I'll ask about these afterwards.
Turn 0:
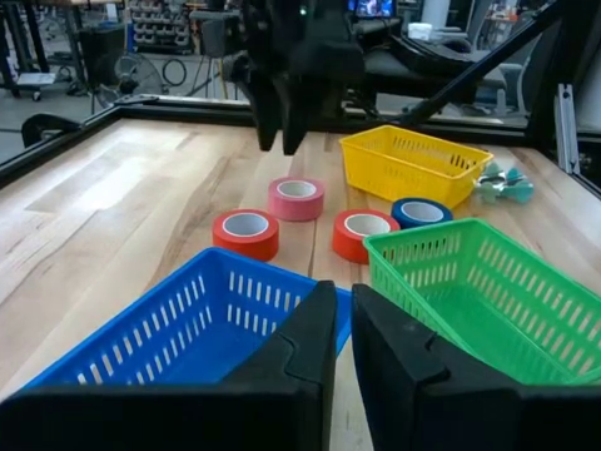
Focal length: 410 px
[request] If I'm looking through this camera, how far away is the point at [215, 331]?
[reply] 11.4 in
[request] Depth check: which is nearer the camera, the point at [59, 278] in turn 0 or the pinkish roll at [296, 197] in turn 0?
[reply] the point at [59, 278] in turn 0
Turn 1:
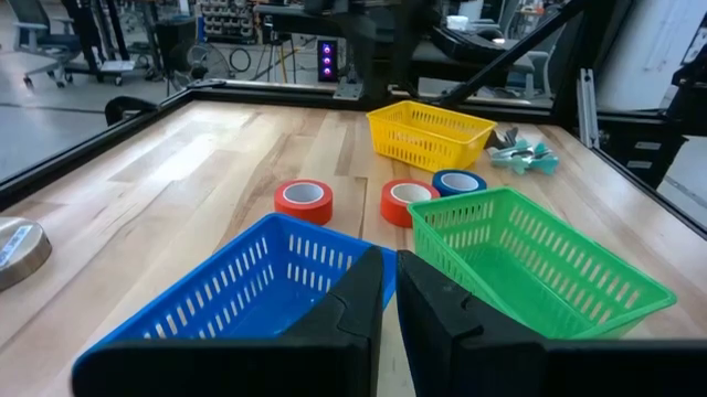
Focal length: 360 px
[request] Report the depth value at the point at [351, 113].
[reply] 28.6 in
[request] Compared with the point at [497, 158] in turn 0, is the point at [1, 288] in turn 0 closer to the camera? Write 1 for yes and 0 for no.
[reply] 1
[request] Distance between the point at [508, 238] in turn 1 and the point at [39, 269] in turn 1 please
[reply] 16.4 in
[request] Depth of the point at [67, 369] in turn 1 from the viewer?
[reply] 8.8 in
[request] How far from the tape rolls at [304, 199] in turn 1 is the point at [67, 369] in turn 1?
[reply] 9.2 in
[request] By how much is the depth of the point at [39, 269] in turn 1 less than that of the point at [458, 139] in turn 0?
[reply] 17.5 in
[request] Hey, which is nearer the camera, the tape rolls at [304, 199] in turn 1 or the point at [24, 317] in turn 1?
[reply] the point at [24, 317] in turn 1
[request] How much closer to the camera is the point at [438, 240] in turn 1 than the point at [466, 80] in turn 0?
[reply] 16.3 in
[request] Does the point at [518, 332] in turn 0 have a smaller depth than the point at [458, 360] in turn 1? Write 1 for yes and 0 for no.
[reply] 0
